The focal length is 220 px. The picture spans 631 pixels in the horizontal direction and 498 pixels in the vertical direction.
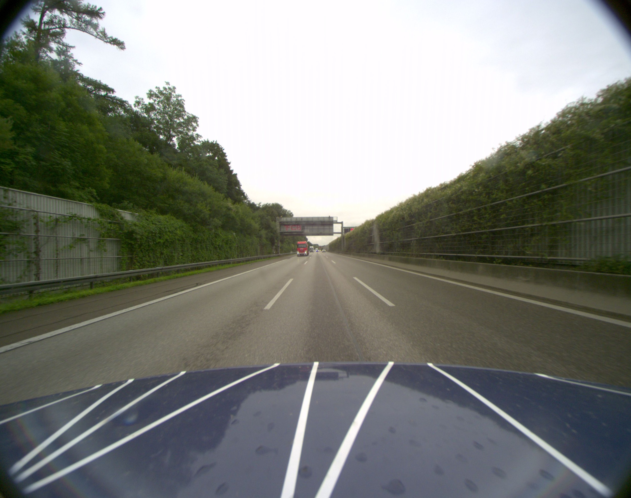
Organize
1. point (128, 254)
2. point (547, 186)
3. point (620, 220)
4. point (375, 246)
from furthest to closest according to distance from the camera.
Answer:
point (375, 246)
point (128, 254)
point (547, 186)
point (620, 220)

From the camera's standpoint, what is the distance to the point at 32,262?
8954 millimetres

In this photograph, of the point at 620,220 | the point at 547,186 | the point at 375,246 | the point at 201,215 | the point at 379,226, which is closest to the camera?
the point at 620,220

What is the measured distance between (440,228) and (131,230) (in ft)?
58.2

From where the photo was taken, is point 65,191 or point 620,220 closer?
point 620,220

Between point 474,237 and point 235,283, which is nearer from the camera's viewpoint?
point 474,237

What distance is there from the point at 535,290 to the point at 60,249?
726 inches

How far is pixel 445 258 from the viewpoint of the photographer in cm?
1180

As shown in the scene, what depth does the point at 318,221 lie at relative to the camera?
184 ft

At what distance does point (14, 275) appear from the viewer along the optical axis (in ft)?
27.9

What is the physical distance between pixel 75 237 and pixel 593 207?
19.5m

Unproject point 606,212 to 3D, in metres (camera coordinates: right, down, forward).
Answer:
(6.99, -0.93, 5.35)

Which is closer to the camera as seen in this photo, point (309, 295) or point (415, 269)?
point (309, 295)

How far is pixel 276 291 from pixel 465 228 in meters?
9.03

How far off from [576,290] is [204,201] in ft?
87.8

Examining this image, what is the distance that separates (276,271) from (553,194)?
14957 millimetres

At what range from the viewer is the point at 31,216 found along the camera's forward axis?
9199 mm

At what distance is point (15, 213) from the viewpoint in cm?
869

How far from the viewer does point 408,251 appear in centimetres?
1657

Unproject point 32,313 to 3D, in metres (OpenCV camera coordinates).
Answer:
(-8.68, 1.90, 6.76)

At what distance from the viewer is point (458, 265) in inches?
376

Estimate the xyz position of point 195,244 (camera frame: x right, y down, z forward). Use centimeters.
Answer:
(-1127, -65, 2064)

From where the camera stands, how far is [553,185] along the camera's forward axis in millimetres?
6403
